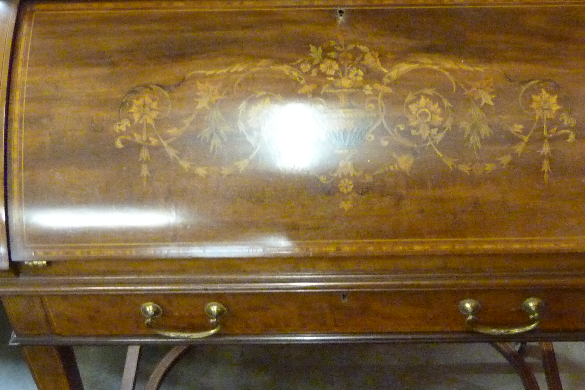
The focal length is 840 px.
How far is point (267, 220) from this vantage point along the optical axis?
1.08 metres

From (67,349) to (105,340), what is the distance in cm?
9

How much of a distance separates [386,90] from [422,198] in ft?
0.49

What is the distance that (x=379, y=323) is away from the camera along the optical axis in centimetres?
117

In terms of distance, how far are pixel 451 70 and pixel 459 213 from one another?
186mm

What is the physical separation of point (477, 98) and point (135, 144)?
1.45 ft

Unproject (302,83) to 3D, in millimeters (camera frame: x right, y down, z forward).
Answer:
(13, -146, 1096)

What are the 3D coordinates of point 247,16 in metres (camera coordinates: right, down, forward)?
(-0.06, -0.24, 1.12)

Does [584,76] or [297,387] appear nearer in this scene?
[584,76]

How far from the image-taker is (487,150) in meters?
1.07

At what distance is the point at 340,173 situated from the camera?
108 centimetres

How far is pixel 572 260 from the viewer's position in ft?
3.51

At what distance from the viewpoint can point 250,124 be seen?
1.09m

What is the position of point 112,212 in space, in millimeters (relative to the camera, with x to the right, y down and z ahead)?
(-227, 22, 1084)

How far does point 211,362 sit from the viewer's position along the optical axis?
6.54 ft

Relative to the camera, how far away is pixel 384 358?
1971 millimetres

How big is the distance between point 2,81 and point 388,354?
1.19m

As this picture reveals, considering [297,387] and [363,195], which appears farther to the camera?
[297,387]

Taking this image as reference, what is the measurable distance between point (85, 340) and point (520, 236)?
61 centimetres

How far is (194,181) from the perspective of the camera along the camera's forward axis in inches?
42.6

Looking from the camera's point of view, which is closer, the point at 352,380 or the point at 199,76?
the point at 199,76
